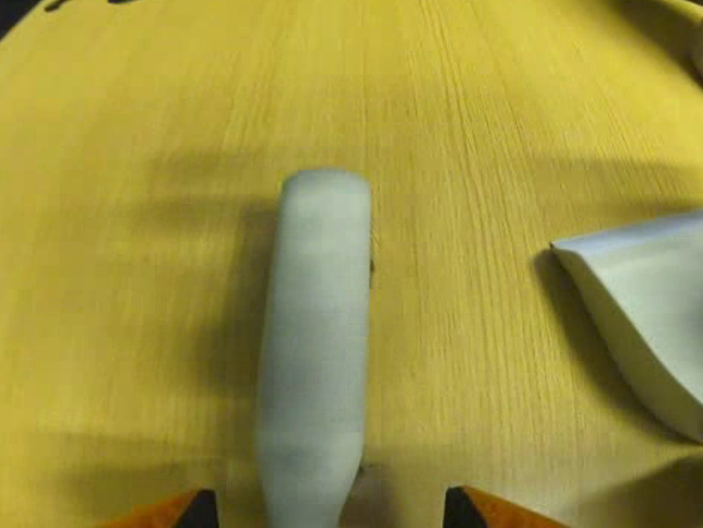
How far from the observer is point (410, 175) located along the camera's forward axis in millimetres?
221

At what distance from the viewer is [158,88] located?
0.247m

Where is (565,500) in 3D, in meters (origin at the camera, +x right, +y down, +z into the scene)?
(0.088, 0.105, 0.155)

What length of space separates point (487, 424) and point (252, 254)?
125 mm

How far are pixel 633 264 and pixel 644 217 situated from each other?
33 mm

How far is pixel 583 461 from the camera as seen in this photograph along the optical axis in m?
0.163

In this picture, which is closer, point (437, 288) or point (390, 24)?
point (437, 288)

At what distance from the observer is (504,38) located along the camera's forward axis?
0.943 feet

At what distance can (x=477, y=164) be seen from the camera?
0.739 feet

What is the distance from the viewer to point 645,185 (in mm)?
226

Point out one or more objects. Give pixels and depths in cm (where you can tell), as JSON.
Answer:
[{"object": "table", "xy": [85, 233], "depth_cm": 20.1}, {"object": "broom handle", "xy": [309, 442]}]

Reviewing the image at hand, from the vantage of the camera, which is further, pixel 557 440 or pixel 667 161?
pixel 667 161

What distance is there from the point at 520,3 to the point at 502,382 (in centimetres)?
33.8

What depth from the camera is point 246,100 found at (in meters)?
0.239

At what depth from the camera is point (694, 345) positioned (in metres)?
0.188

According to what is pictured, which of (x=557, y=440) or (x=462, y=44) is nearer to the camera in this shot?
(x=557, y=440)

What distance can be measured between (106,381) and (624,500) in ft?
0.739

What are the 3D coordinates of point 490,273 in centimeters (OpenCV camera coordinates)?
(6.0, 0.4, 20.0)
